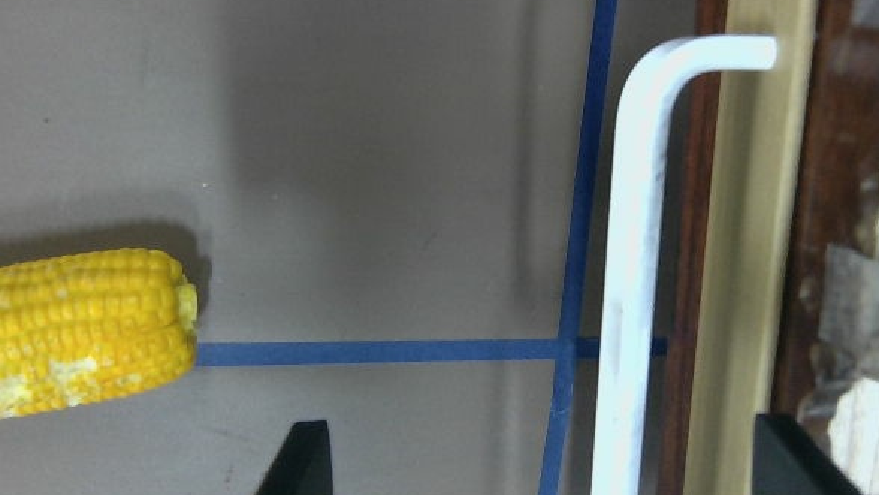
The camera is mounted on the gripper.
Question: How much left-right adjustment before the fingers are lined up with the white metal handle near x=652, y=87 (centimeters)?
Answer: Right by 2.6 centimetres

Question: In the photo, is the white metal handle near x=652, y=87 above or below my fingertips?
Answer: Above

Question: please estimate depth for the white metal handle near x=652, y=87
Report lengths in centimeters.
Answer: 15.6 centimetres

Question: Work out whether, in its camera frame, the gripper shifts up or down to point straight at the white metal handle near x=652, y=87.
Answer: Up

